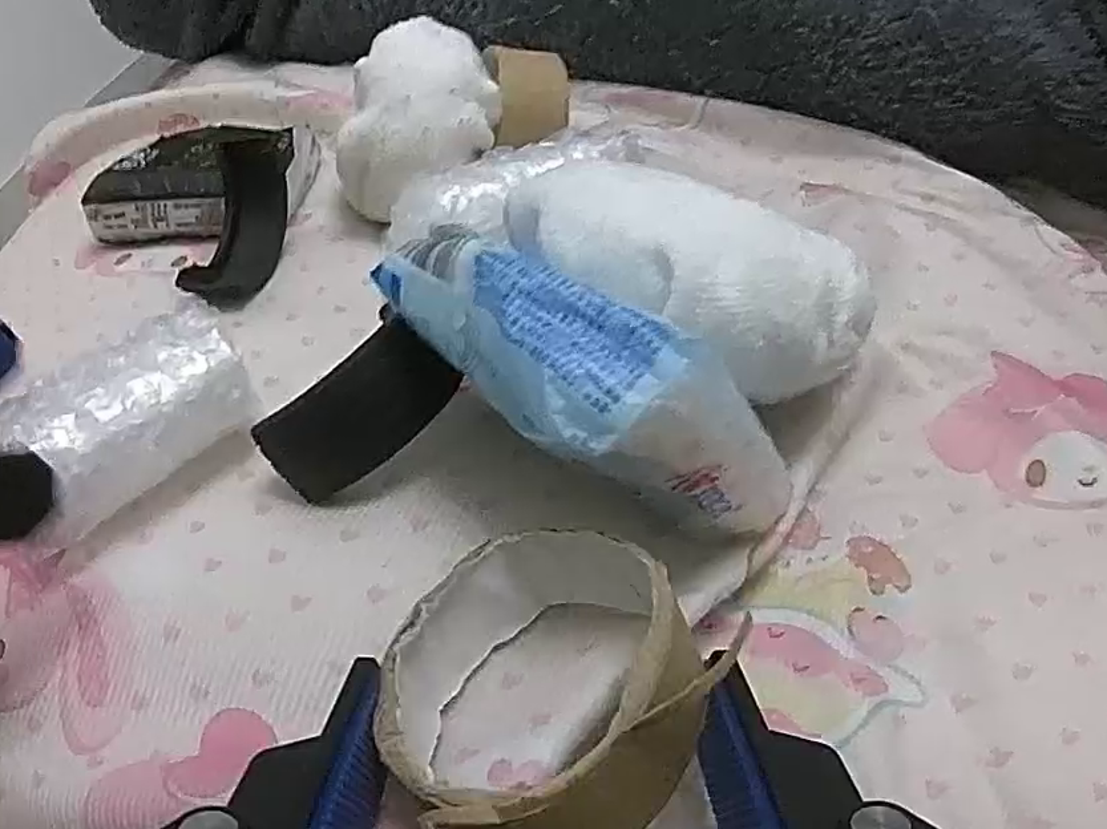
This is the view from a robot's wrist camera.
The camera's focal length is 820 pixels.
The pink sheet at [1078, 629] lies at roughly 0.131m from the camera.
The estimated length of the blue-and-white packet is 0.082m.
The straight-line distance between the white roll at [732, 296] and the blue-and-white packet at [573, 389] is 0.038m.
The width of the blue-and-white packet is 0.023m.
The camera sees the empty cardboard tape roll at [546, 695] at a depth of 0.129m.
